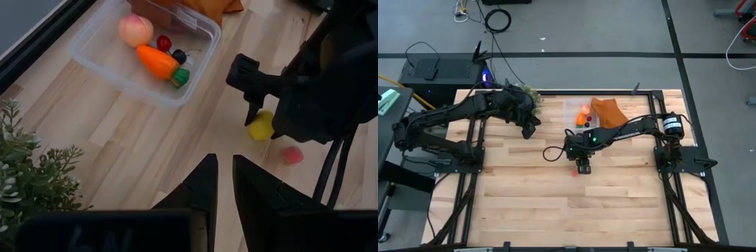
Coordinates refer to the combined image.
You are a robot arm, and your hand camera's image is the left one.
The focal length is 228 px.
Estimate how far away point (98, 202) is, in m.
0.286
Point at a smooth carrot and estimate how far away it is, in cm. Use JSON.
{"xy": [160, 63], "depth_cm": 33.9}
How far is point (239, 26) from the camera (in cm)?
46.4
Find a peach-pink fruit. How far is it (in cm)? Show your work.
Position in the image: (135, 31)
Edges: (128, 45), (142, 17)
Size in the image = √((142 - 128)² + (45 - 17)²) = 31 px
True size ≈ 4.8 cm
Distance = focal length × true size / size in the image = 228 × 4.8 / 31 = 35.3 cm
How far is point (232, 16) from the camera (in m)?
0.469
